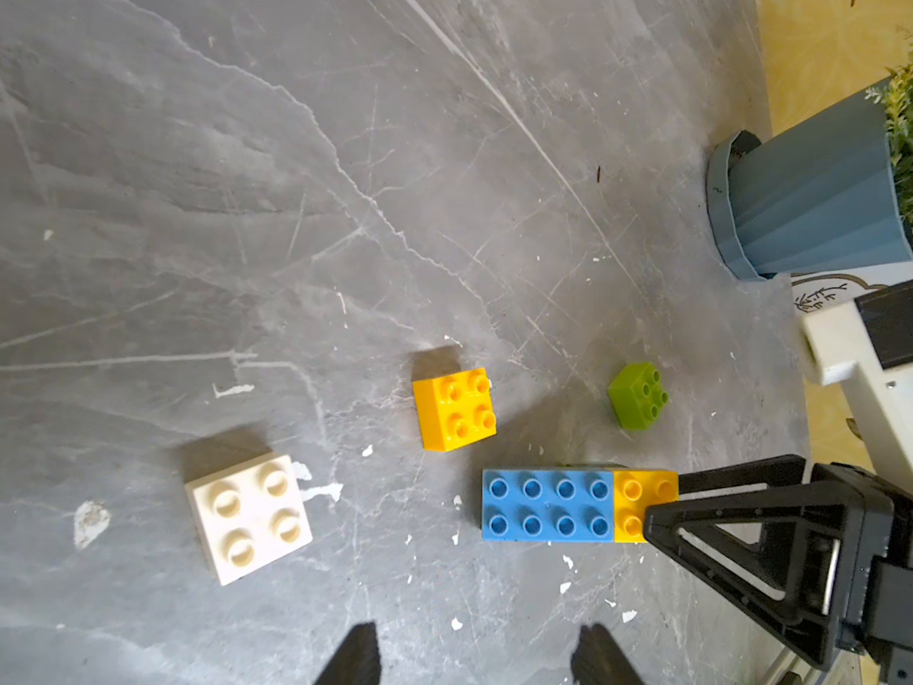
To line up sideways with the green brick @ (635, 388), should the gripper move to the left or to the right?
right

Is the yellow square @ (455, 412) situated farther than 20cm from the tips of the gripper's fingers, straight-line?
no

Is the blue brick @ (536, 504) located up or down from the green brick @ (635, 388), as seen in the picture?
down

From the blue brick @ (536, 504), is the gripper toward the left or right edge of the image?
left

